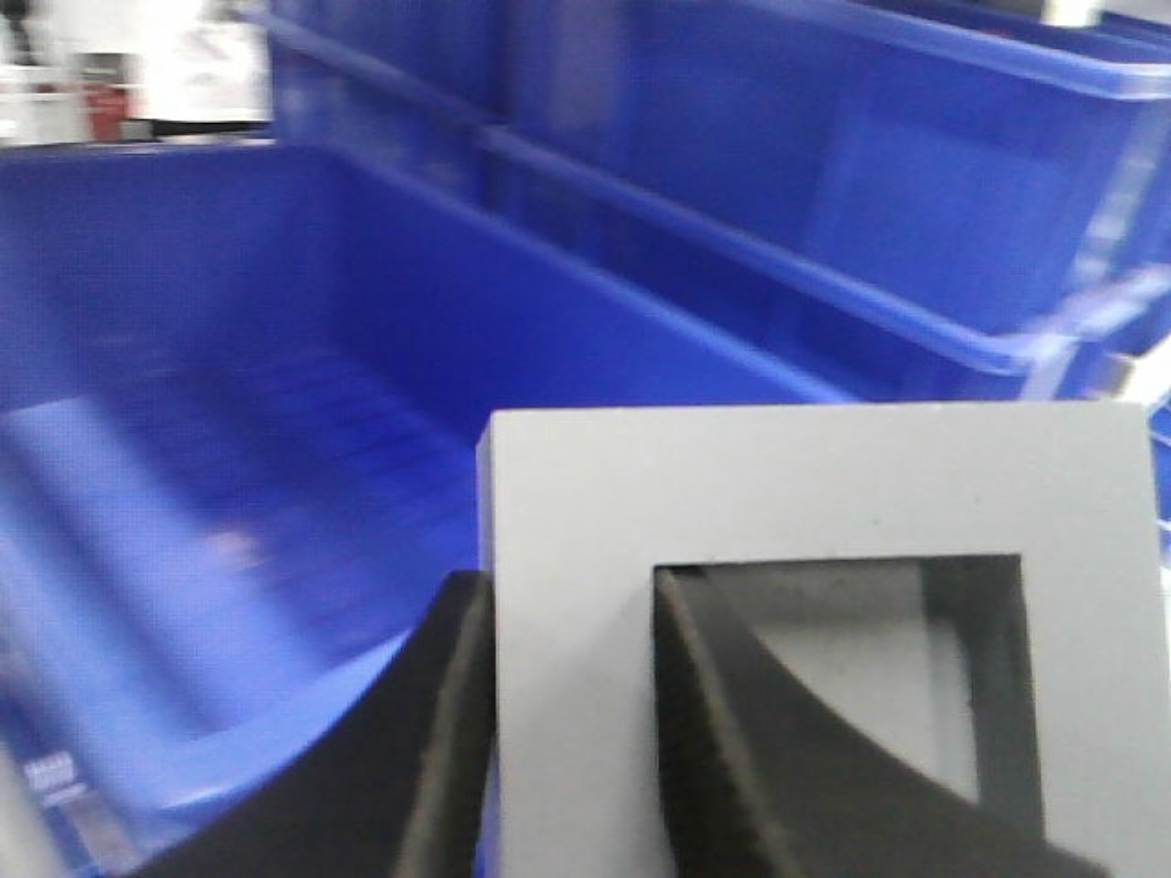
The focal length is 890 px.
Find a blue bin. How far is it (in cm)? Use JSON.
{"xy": [954, 165], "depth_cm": 52.0}
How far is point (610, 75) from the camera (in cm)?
68.4
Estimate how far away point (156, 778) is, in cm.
21.0
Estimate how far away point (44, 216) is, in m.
0.552
